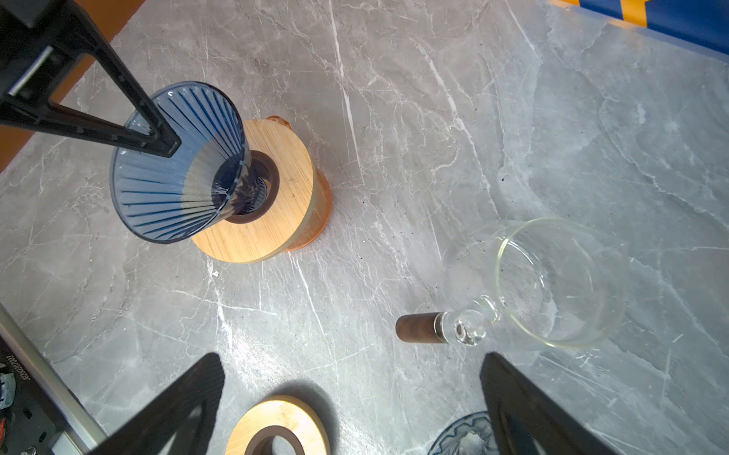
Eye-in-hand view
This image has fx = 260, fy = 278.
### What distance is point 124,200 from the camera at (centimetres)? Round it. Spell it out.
Sixteen centimetres.

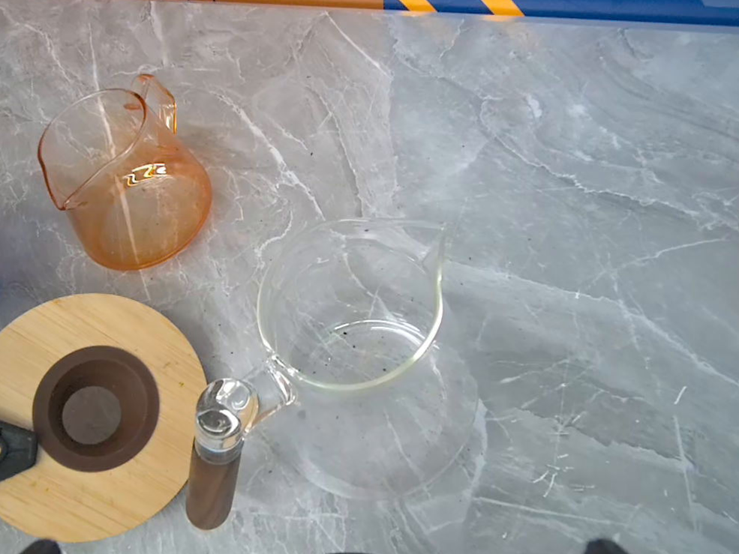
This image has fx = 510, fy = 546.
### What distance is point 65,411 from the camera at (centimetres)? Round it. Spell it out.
Twenty-seven centimetres.

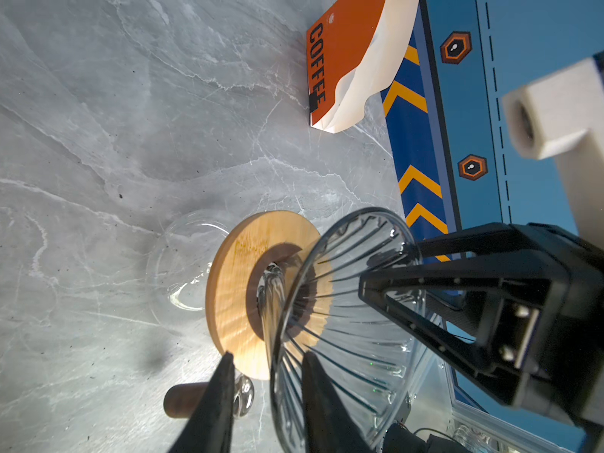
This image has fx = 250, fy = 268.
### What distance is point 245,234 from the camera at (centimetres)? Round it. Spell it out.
Fourteen centimetres.

